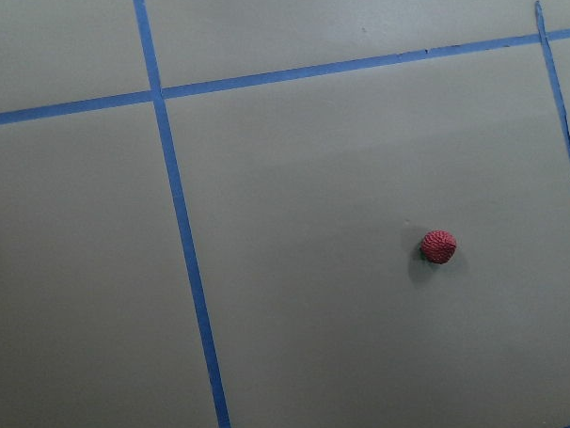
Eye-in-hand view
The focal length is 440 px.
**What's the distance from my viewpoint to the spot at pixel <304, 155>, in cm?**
Approximately 40.6cm

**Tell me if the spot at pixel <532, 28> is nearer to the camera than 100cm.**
Yes

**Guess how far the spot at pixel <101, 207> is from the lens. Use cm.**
Approximately 37.4cm

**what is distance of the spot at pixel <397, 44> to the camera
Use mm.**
Approximately 430mm

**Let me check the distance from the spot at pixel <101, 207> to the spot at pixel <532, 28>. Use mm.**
Approximately 464mm

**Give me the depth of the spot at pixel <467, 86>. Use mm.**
Approximately 439mm

